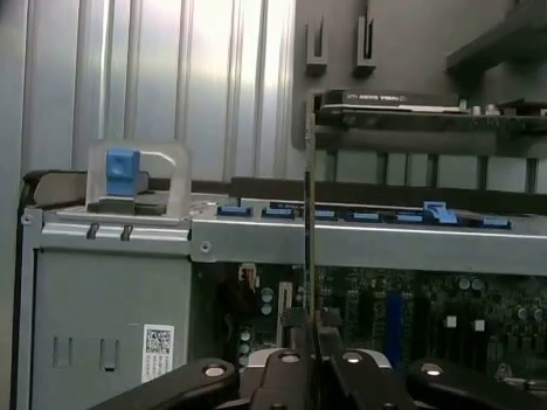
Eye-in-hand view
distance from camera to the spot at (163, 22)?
Roughly 35.1 cm.
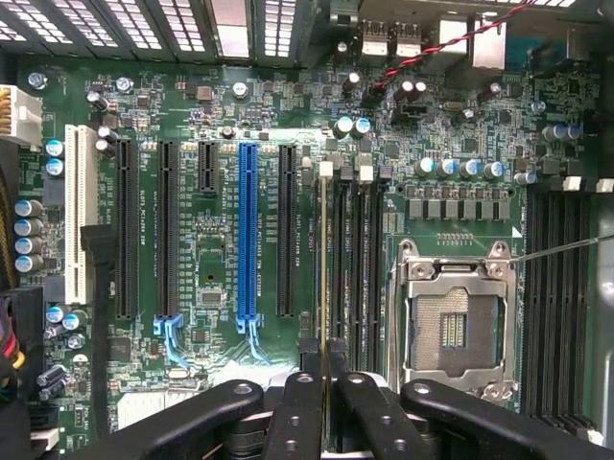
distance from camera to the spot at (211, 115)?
Roughly 19.9 cm.
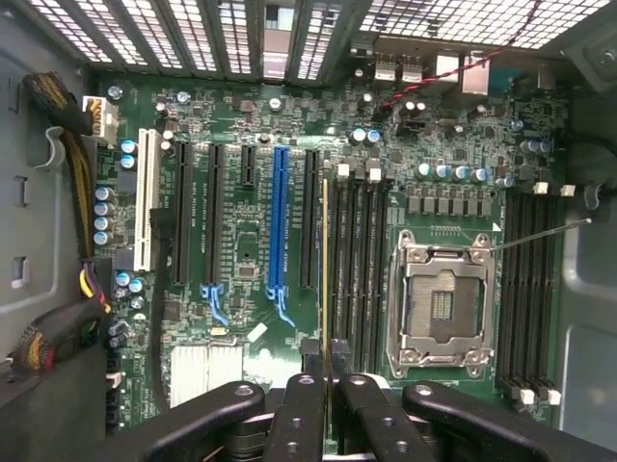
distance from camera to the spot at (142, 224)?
Roughly 22.8 cm.
